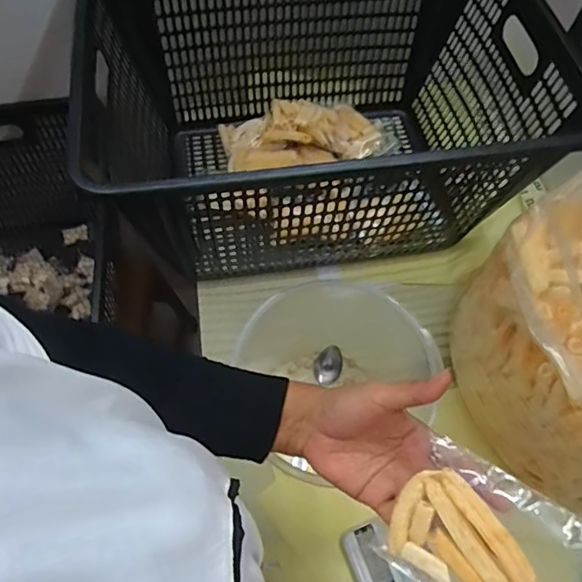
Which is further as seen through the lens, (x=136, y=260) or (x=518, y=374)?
(x=136, y=260)

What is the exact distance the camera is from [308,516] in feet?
2.10

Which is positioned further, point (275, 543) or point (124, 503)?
point (275, 543)

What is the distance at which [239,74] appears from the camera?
859 mm

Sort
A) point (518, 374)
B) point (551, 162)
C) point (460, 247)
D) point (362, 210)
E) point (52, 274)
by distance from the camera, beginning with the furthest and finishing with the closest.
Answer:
point (52, 274)
point (460, 247)
point (362, 210)
point (551, 162)
point (518, 374)

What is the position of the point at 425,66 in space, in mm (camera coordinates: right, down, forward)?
(238, -400, 882)

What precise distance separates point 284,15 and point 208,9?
12.0 centimetres

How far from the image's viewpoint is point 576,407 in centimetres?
41.8

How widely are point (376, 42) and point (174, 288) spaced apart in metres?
0.68

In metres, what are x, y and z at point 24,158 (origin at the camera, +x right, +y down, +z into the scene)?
(-0.516, -0.259, 0.961)

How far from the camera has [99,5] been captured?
2.053 feet

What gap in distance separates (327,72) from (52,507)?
0.83 m

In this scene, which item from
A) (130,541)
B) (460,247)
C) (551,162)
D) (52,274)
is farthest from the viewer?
(52,274)

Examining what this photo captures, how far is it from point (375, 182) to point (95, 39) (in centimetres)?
41.1

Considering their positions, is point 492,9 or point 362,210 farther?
point 492,9

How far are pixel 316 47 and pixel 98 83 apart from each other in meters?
0.38

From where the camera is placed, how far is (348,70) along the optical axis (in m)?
0.88

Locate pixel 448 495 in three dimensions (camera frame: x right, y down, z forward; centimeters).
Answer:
(11.0, 14.2, 37.2)

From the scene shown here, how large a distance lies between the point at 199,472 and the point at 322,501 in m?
0.38

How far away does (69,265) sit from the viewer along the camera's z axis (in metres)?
1.07

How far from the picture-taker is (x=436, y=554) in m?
0.37

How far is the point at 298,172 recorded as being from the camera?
489 millimetres

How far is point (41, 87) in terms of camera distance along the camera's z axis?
34.67 inches
